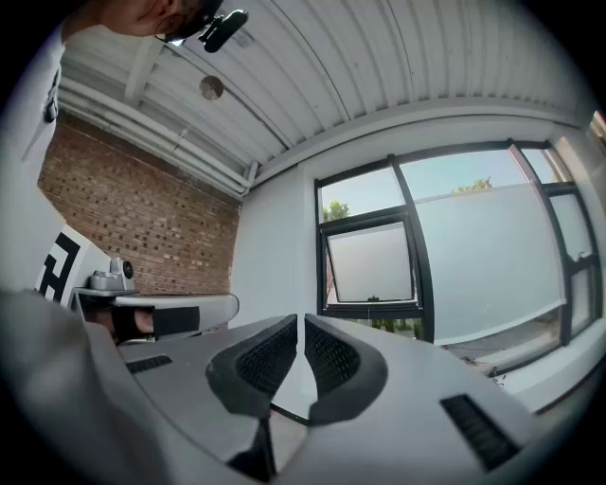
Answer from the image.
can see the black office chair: no
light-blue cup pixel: no light-blue cup in this image
